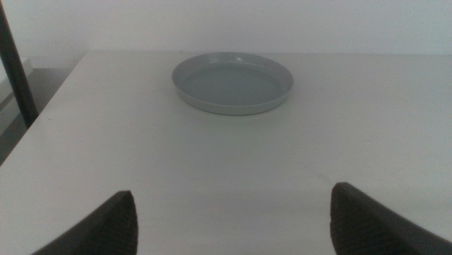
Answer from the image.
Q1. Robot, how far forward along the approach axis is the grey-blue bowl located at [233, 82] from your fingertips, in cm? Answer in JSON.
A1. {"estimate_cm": 41.7}

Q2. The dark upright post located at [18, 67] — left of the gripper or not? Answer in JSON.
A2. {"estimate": true}

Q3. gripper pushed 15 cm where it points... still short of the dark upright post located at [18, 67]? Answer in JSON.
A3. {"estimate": true}

